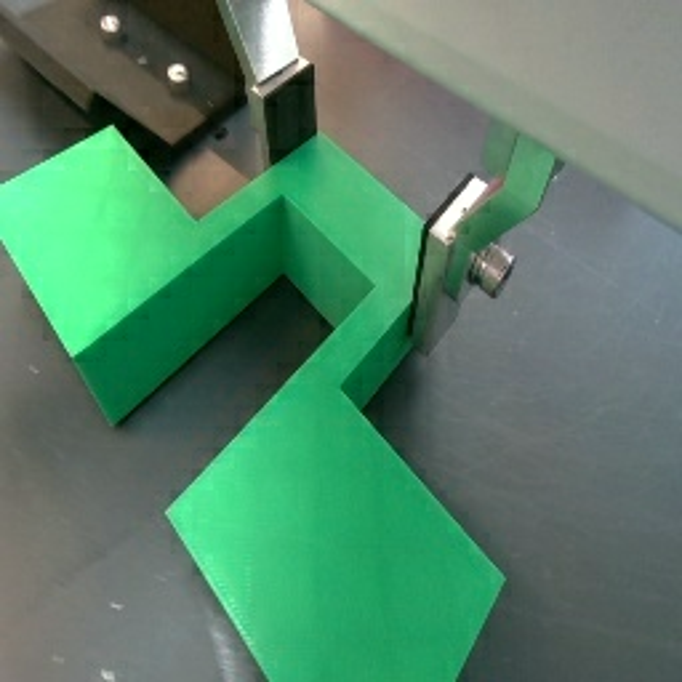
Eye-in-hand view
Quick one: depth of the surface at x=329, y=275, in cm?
About 15.7 centimeters from the camera.

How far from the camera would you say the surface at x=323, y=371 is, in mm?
It's about 122 millimeters away.

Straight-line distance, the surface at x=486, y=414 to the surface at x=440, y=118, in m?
Somewhere around 0.132 meters.

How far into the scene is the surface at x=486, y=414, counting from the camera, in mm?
Its depth is about 145 millimeters.

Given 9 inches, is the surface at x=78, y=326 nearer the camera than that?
yes

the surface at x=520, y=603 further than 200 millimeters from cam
no

